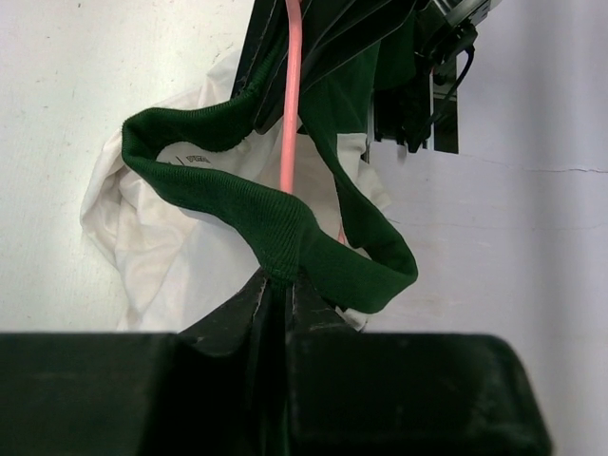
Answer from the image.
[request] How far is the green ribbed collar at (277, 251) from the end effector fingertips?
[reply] 29 millimeters
